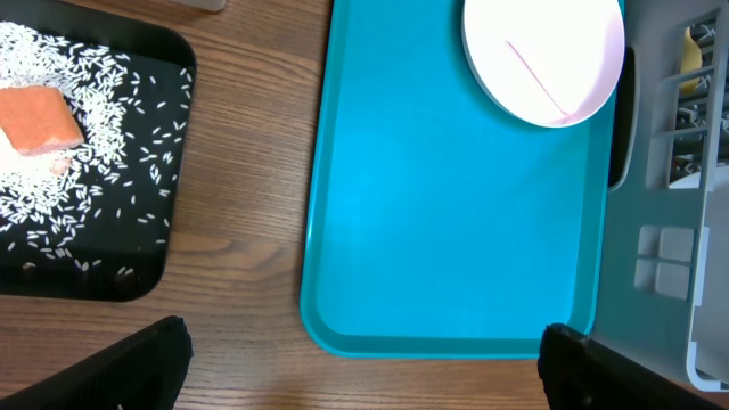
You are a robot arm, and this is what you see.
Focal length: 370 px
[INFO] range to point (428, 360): 34.5cm
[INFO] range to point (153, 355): 7.9cm
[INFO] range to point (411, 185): 33.8cm
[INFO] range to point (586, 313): 38.1cm
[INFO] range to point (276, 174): 30.6cm
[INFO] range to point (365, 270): 32.6cm
